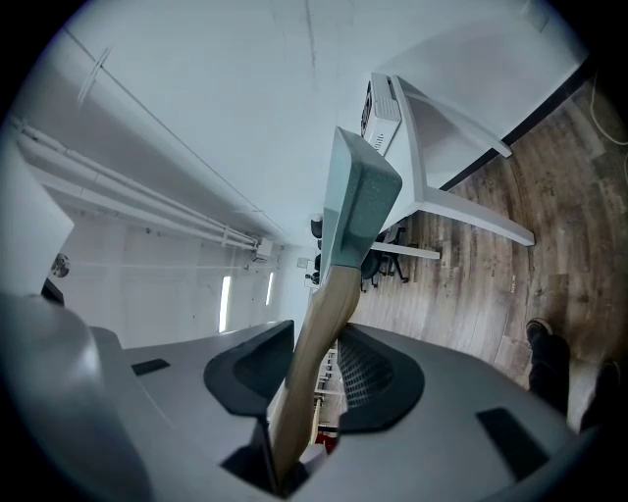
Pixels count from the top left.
Q1. Quick check: how far is the handle @ column 323, row 304 from the spot at pixel column 293, row 257 (m)? Tell me briefly.
A1. Somewhere around 5.53 m.

Q2. Which one's further back, the spot at pixel column 296, row 233 or the handle @ column 323, row 304? Tell me briefly.
A2. Looks like the spot at pixel column 296, row 233.

Q3. What distance separates the spot at pixel column 293, row 257 from the camera (m)? Tell me briefly.
A3. Somewhere near 5.56 m.

Q4. From where the camera is, is the spot at pixel column 219, row 177 the more distant one compared to the spot at pixel column 300, row 300? True or false?
A4. False

Q5. Compute the depth of the spot at pixel column 240, row 225 in camera coordinates. Use m. Tell me briefly.
A5. Depth: 3.65 m.

Q6. Check whether the distance from the camera to the spot at pixel column 251, row 172 is below 2 m. True or false?
A6. True

Q7. How far off is the spot at pixel column 231, row 298 from whoever took this picture (m)? Tell me briefly.
A7. Maybe 3.98 m.

